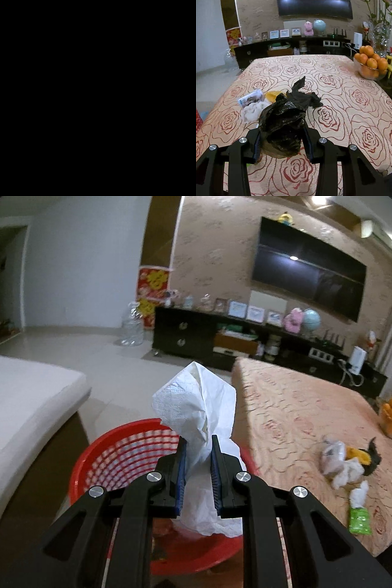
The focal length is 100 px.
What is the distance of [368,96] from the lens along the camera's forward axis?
0.289m

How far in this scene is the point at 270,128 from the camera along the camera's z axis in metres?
0.082

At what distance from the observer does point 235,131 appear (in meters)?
0.215

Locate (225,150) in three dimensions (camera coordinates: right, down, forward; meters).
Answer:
(-0.054, 0.043, 0.062)

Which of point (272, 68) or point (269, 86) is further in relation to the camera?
point (272, 68)

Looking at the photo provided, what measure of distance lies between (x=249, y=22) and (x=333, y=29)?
145.0cm

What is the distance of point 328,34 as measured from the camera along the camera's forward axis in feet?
4.281

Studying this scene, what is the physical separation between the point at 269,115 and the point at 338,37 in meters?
1.514

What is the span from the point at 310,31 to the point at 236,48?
107.6 cm

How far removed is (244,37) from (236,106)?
4.851ft

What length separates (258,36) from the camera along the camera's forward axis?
124.6 cm

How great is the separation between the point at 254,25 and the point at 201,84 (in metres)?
1.506

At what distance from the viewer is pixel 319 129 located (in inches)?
8.58

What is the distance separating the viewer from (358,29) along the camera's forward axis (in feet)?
4.329

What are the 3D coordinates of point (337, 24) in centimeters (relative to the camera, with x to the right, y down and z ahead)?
(77.8, -122.4, 133.4)

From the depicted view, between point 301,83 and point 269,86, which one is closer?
point 301,83

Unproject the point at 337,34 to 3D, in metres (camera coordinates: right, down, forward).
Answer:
(0.658, -0.908, 1.222)

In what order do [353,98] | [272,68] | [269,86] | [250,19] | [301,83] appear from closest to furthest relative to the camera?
[301,83] → [353,98] → [269,86] → [272,68] → [250,19]

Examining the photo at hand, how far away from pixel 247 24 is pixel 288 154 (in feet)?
6.603

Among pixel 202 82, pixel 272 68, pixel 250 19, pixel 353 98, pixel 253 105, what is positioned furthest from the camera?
pixel 202 82

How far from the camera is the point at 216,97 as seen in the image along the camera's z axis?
40.89 inches

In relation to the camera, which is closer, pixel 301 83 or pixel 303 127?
pixel 303 127

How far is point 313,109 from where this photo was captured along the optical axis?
265 mm
